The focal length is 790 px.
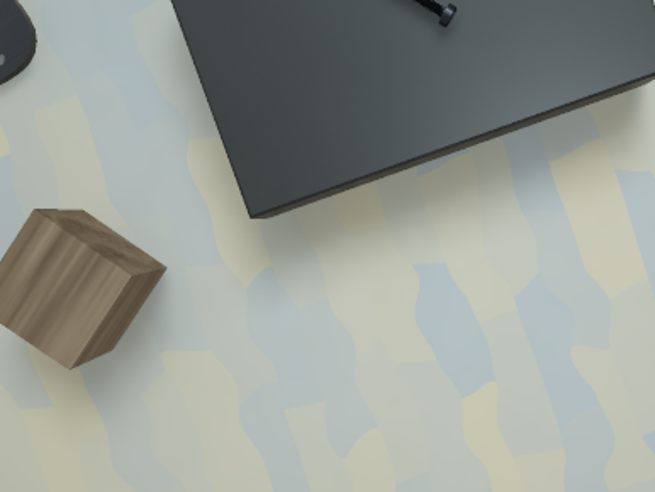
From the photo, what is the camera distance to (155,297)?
0.246 meters

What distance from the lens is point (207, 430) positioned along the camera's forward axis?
9.69 inches

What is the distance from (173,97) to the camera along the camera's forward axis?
243 mm

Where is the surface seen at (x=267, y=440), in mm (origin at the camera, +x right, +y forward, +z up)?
(-19, 244, -60)

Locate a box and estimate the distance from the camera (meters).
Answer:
[384, 61], 0.207 meters

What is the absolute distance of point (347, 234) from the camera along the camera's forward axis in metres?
0.239

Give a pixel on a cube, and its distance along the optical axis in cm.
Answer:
(68, 285), 21.6 cm

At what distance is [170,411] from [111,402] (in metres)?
0.019

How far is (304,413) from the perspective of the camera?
0.243m

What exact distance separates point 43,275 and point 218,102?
0.214 ft

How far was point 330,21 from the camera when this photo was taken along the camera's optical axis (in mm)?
208

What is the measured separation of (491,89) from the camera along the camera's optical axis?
205 millimetres

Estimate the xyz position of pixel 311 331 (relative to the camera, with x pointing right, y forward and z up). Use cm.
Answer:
(-0.5, 24.1, -2.6)

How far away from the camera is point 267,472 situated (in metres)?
0.245
